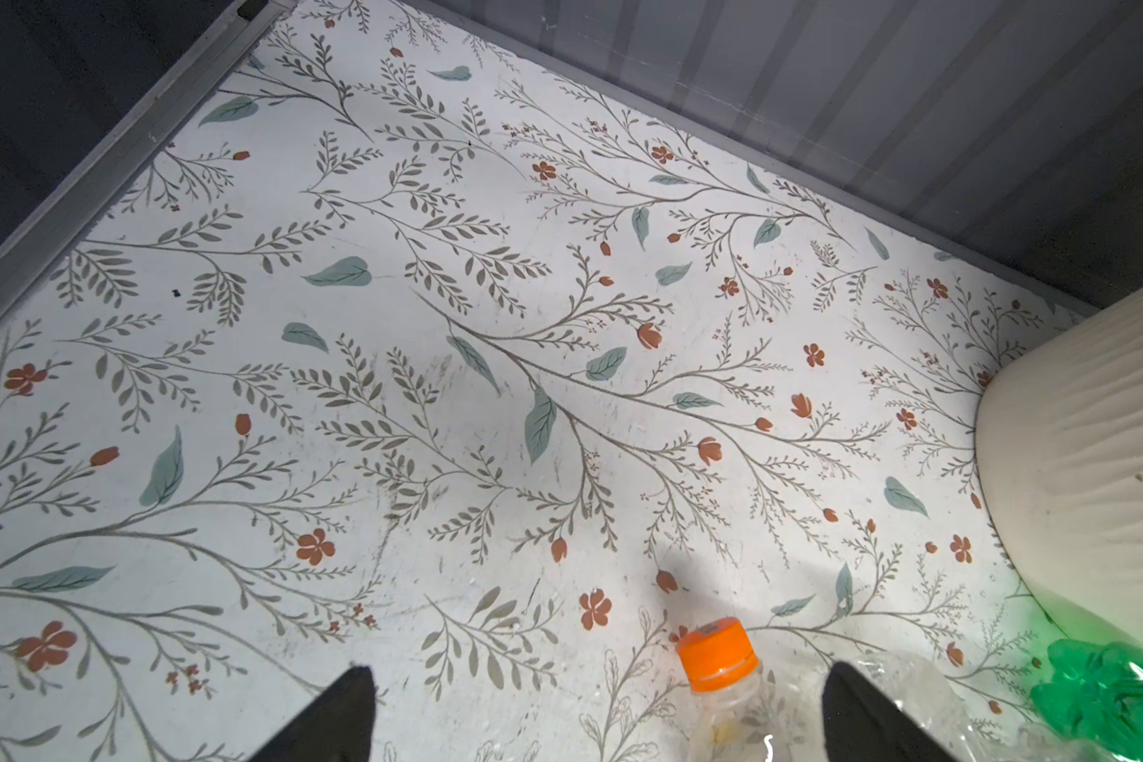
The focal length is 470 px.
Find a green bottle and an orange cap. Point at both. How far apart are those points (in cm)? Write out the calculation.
Green bottle: pixel (1132, 692), depth ≈ 22.8 cm
Orange cap: pixel (715, 651), depth ≈ 19.1 cm
Gap across the image ≈ 21.3 cm
Depth gap = 22.8 - 19.1 = 3.7 cm
Straight-line distance = √(gap across the image² + depth gap²) = √(21.3² + 3.7²) = 21.6 cm
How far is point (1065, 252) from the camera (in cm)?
41.7
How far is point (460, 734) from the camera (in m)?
0.197
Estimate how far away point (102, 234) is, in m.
0.229
